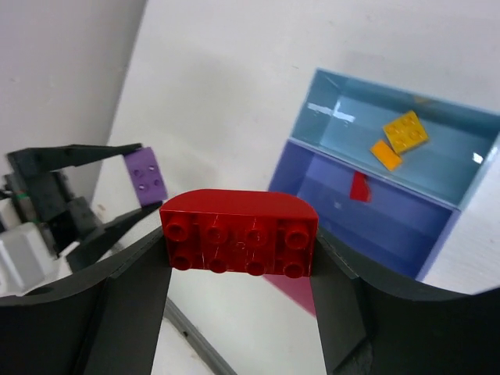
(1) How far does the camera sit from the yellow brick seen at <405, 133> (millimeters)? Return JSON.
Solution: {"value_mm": 295}
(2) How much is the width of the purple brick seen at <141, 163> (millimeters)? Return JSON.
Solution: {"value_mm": 30}
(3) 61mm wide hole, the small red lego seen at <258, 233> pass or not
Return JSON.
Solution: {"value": true}
